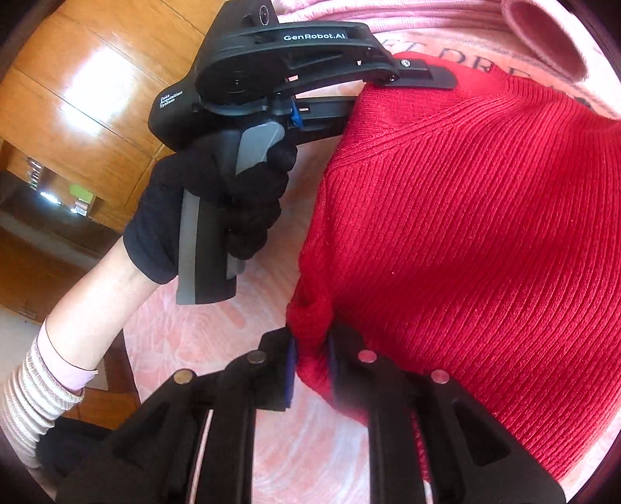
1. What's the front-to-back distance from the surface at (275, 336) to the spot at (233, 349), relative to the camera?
7.7 cm, approximately.
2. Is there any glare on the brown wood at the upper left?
Yes, a bright white reflection
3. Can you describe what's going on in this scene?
A red ribbed knit garment lies on a pale pink patterned cloth while black gripper jaws pinch one part of it. A hand in a black glove holds a second gripper device that grasps the garment near the top. Shiny brown wooden surfaces are visible on the left.
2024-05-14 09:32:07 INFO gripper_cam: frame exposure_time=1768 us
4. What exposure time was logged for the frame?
1768 us
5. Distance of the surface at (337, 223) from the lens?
Estimated at 12.8 cm.
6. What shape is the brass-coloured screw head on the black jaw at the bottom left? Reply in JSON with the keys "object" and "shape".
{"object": "screw head", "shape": "round"}
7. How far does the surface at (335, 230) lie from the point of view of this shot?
12.8 cm, roughly.
